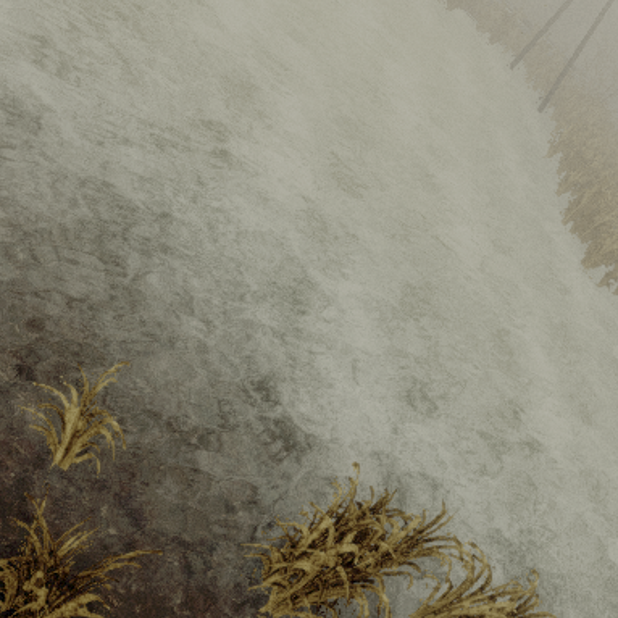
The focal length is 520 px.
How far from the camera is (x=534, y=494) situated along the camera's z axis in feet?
26.4

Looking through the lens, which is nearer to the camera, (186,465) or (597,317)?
(186,465)

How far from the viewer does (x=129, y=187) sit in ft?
25.2

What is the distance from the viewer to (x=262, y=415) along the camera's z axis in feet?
20.6

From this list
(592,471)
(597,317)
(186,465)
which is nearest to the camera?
(186,465)

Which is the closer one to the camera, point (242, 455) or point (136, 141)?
point (242, 455)

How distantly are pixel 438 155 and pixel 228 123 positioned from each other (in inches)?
290

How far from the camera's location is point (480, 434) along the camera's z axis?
8319 millimetres

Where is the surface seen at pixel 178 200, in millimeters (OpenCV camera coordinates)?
(-1801, -1466, 8057)

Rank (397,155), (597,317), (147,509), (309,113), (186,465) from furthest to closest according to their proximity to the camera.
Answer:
(597,317), (397,155), (309,113), (186,465), (147,509)

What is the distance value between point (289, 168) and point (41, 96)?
13.1ft

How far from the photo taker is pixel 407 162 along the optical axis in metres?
13.8

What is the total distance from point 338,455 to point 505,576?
305cm

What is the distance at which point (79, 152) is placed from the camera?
25.0 feet

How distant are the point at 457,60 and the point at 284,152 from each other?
16595 millimetres

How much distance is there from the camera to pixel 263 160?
33.0 ft

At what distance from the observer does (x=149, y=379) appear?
19.2ft

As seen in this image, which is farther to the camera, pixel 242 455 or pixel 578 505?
pixel 578 505

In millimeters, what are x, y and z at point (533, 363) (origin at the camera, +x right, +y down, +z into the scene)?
(4999, 1215, 10893)

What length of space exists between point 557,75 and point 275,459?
29.4 m

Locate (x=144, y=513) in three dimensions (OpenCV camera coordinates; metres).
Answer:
(-1.52, 1.93, 4.84)

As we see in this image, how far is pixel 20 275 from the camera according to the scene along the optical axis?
5923mm

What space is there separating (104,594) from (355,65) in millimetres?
15329
